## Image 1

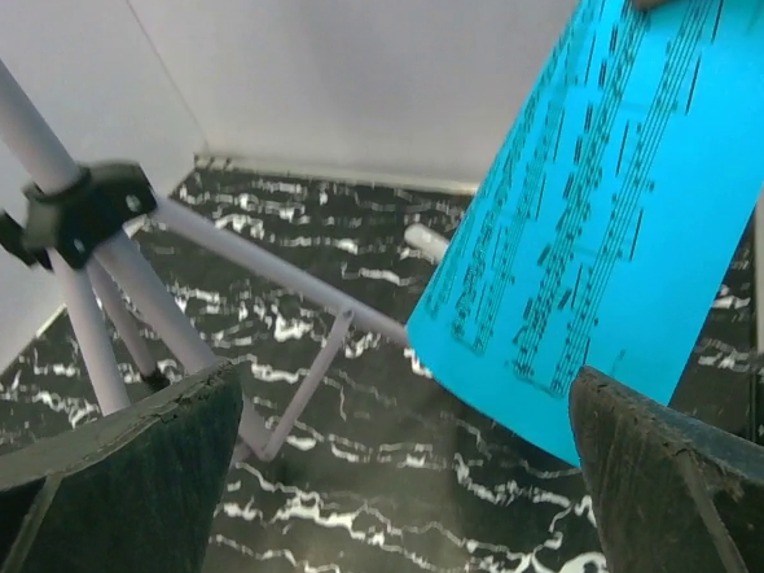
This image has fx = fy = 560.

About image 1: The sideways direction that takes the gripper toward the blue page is right.
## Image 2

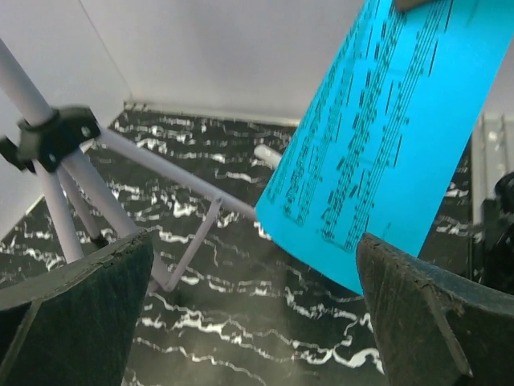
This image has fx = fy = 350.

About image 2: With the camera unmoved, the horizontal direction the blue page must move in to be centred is left.
